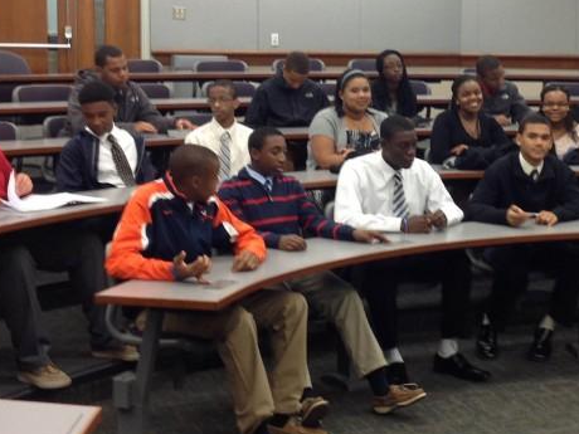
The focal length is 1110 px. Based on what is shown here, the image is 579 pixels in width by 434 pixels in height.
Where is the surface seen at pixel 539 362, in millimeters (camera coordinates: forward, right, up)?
(5822, 1318, -772)

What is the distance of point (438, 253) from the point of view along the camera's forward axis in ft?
18.6

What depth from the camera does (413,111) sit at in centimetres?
843

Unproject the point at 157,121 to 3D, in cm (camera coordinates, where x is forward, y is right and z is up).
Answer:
(818, -95, 70)

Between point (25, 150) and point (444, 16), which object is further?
point (444, 16)

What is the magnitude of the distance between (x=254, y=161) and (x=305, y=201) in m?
0.34

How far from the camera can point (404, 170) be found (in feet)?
18.4

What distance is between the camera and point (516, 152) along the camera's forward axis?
5.87 metres

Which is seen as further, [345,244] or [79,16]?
[79,16]

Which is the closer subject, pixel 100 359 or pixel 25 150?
pixel 100 359

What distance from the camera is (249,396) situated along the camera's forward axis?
4443 mm

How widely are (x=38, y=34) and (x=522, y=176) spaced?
8.88 metres

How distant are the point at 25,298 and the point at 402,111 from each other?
13.0 ft

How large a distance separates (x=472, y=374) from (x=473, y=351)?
529mm

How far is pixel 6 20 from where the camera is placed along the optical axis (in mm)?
13291

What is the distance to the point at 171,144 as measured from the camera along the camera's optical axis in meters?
7.34

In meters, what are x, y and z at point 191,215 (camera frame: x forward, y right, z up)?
(4.70, -0.40, 0.01)

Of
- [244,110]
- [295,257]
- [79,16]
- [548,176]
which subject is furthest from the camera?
[79,16]

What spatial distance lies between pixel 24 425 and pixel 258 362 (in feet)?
5.84

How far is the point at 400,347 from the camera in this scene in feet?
20.1

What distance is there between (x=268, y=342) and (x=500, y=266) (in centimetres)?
129

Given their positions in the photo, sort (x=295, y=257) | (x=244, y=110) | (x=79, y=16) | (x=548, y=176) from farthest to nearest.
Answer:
(x=79, y=16) → (x=244, y=110) → (x=548, y=176) → (x=295, y=257)

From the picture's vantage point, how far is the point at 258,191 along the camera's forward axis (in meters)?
5.10
